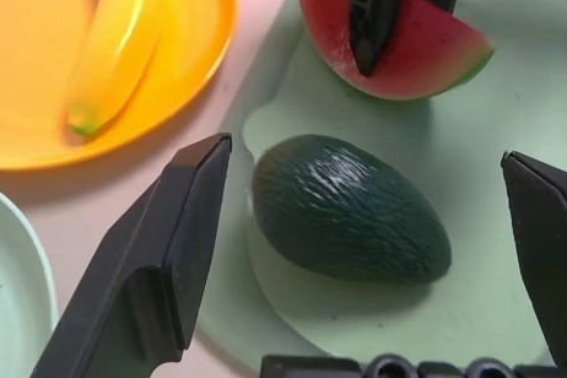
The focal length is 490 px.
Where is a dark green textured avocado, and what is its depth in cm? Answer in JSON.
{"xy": [336, 211], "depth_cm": 18.8}
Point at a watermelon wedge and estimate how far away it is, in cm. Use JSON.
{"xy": [435, 53], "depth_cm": 24.0}
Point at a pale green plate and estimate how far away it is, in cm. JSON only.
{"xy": [544, 101], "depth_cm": 29.3}
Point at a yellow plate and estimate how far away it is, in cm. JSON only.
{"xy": [15, 4], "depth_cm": 31.2}
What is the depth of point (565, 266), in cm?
9.3
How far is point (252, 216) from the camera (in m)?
0.249
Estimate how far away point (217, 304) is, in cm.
22.7
